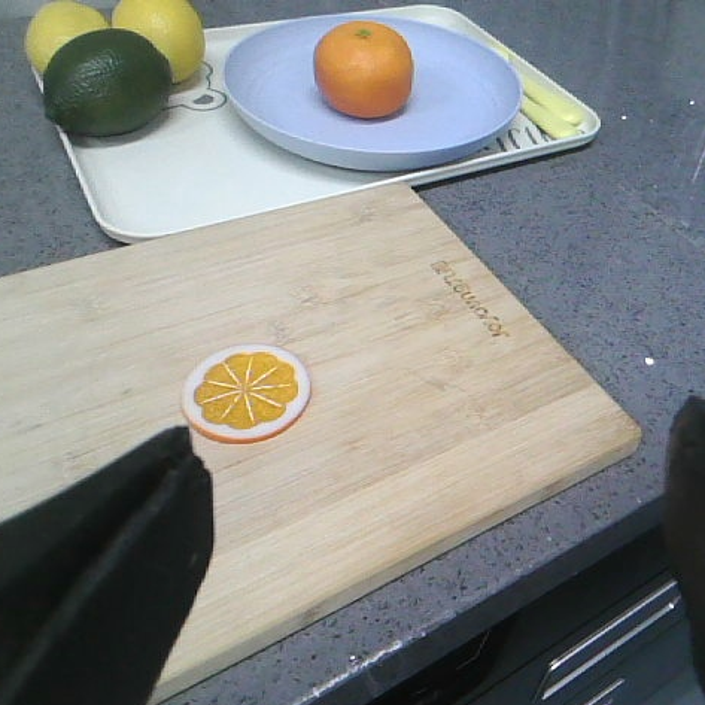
Prompt: Grasp planning: width of the orange slice near [245, 394] (centimeters)? Tell me briefly.
Response: Just about 5.7 centimetres.

Prompt: Which is more close to camera, the plate near [467, 90] or the orange slice near [245, 394]? Tell me briefly.
Response: The orange slice, I think.

